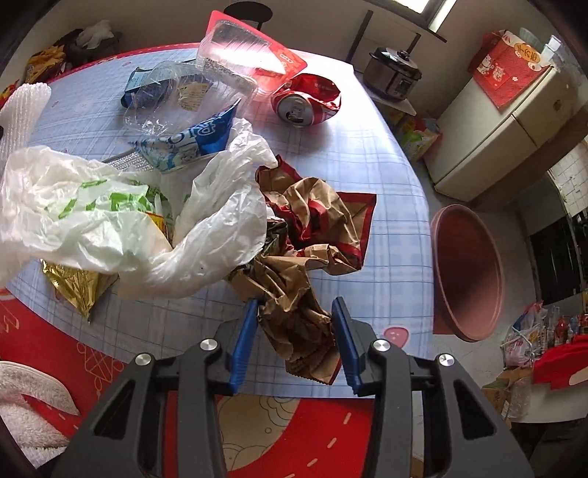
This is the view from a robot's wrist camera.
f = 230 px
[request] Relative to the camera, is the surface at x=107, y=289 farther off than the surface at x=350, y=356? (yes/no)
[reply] yes
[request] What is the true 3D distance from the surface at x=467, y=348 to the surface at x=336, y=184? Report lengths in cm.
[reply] 151.4
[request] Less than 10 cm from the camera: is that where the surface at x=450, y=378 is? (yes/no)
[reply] yes
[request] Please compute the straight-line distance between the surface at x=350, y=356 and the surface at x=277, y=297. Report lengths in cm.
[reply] 5.5
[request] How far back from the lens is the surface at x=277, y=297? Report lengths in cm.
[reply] 11.9
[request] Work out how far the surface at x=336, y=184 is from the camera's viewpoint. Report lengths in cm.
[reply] 25.3
